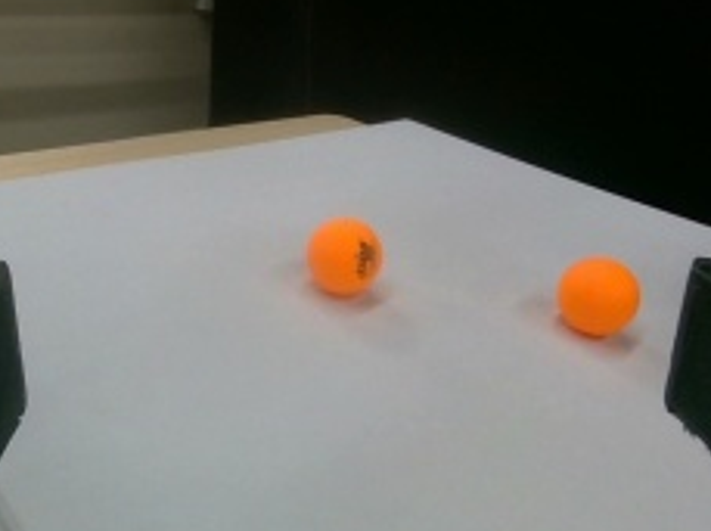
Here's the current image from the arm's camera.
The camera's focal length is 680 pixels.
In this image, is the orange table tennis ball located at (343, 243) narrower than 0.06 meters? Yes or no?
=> yes
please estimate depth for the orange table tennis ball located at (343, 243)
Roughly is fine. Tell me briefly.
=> About 0.34 meters from the camera.
